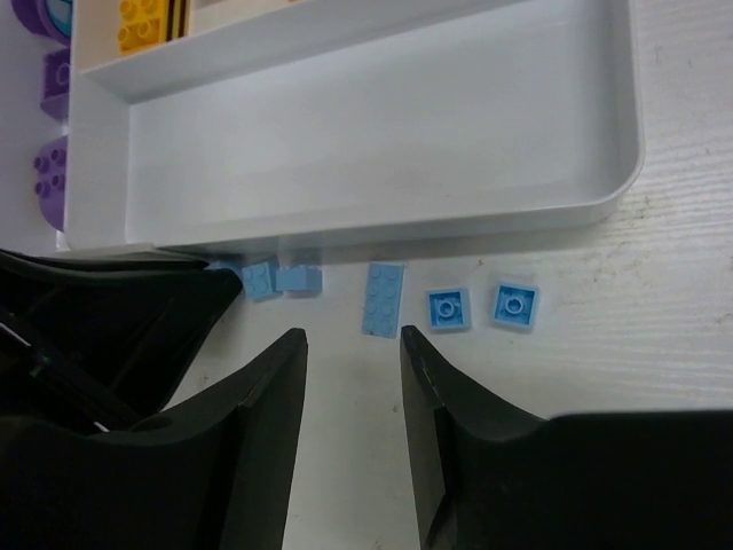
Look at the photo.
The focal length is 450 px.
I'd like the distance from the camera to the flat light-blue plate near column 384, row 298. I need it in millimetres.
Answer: Relative to the camera, the flat light-blue plate near column 384, row 298 sits at a depth of 202 millimetres.
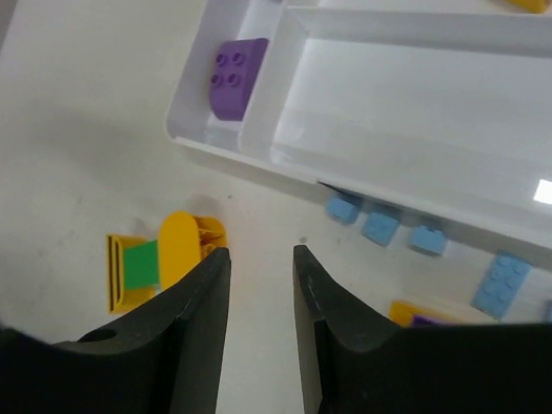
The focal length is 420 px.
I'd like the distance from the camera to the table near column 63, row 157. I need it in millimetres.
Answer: Relative to the camera, the table near column 63, row 157 sits at a depth of 433 millimetres.
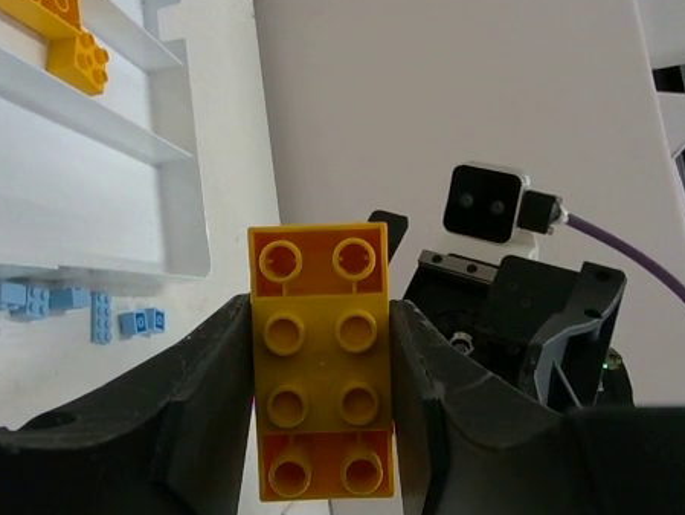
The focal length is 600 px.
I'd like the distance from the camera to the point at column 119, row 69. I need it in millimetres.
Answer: Relative to the camera, the point at column 119, row 69 sits at a depth of 449 millimetres.
